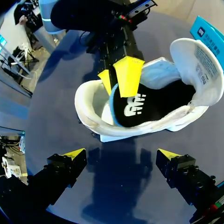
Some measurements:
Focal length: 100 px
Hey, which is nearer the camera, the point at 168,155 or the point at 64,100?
The point at 168,155.
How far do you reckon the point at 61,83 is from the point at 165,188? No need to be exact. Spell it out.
Fifteen inches.
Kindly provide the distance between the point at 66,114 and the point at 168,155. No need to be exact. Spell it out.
Nine inches.
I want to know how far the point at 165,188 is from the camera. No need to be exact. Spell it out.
Six inches.
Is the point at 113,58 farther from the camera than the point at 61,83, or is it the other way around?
The point at 61,83.
